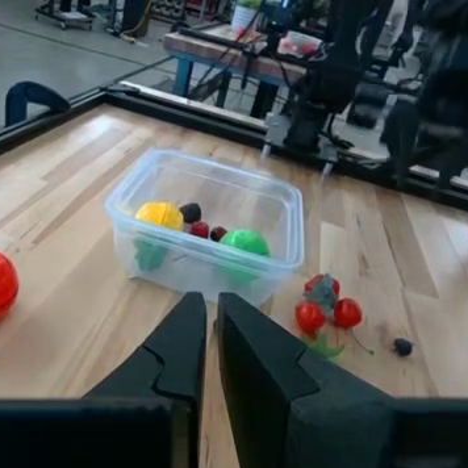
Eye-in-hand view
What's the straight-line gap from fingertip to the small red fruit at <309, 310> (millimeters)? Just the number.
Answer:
285
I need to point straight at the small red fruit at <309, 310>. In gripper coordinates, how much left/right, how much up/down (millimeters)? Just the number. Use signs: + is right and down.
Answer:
103, 129
